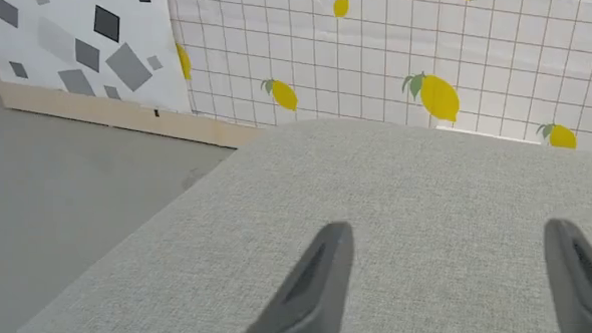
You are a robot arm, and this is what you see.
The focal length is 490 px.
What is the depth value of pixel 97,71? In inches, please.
52.9 in.
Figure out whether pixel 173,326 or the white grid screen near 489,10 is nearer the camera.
Pixel 173,326.
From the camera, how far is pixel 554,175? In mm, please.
377 mm.
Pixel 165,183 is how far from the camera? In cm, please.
118.5 cm.
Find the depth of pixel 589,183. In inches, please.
14.2 in.
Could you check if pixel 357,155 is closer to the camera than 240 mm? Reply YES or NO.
NO.
